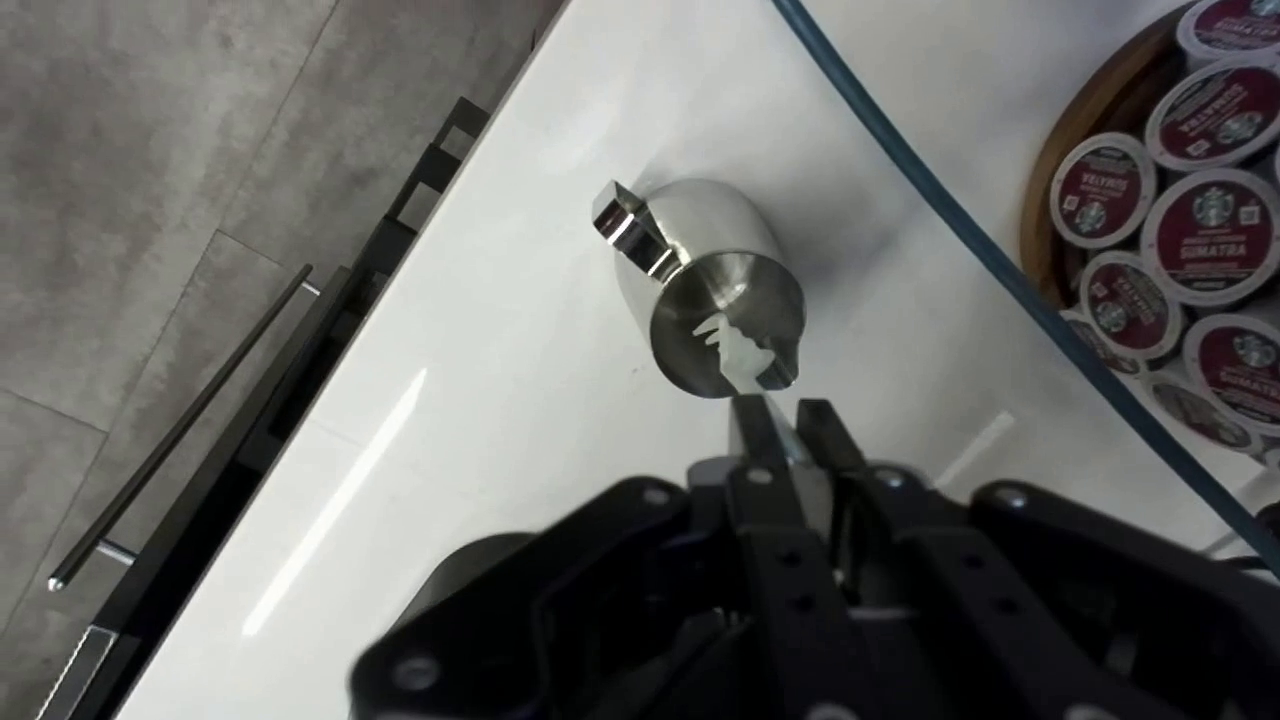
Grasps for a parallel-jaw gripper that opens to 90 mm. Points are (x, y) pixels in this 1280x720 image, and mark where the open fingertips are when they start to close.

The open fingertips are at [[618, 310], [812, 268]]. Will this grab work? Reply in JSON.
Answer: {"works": true}

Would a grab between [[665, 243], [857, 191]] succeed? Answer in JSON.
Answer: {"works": false, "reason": "finger_hits_object"}

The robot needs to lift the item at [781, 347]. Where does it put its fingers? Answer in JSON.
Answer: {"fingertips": [[615, 331], [802, 236]]}

